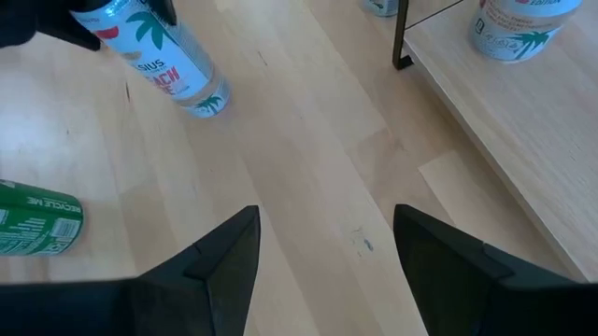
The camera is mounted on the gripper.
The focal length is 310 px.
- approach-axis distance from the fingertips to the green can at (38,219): 14 cm
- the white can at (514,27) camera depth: 21 cm
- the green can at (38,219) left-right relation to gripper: Left
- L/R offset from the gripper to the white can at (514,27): Right: 14 cm
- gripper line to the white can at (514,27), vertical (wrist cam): Up: 7 cm
